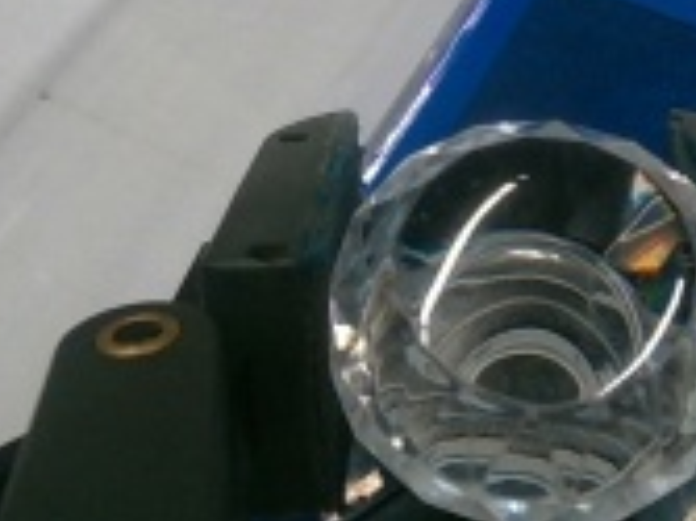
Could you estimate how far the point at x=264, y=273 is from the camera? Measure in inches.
3.2

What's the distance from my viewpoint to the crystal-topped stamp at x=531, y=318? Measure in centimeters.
9.4

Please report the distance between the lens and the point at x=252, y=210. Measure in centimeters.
9.3

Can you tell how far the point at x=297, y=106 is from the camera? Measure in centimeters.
17.6

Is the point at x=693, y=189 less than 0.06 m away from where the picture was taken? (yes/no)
no

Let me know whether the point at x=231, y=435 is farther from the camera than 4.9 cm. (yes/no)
yes

